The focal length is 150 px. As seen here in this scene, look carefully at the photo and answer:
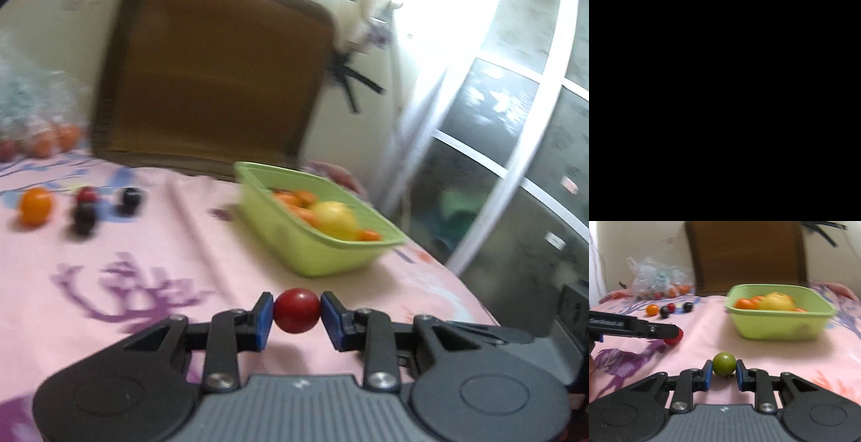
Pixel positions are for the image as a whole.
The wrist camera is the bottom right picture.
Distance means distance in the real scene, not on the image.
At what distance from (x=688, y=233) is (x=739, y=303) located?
15.39 inches

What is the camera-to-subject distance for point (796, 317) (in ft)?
0.567

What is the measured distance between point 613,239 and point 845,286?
106.5 centimetres

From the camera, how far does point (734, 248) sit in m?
0.418

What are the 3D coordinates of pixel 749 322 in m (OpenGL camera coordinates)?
(0.033, 0.012, -0.198)

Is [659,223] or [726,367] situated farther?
[659,223]

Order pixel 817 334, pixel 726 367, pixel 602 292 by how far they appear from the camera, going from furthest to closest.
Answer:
1. pixel 602 292
2. pixel 817 334
3. pixel 726 367

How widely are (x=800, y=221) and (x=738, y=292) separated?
331mm

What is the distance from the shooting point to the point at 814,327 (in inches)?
7.18

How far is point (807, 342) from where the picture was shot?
0.200 metres

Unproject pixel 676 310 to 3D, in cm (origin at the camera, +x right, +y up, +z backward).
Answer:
(-12.4, 5.5, -36.4)

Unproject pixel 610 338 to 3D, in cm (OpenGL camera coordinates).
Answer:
(-25.2, -1.6, -25.7)

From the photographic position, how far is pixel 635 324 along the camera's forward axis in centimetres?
10.0

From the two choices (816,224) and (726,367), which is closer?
(726,367)

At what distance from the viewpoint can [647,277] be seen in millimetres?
470

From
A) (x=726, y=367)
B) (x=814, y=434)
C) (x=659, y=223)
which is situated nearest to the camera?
(x=814, y=434)

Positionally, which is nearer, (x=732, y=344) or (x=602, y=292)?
(x=732, y=344)

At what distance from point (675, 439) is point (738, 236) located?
49.0 cm

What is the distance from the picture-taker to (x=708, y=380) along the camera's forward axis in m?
0.103

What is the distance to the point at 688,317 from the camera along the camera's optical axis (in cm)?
31.1

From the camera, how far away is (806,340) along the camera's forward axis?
0.670ft

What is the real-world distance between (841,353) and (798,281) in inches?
12.51

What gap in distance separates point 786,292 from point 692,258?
35.4 cm
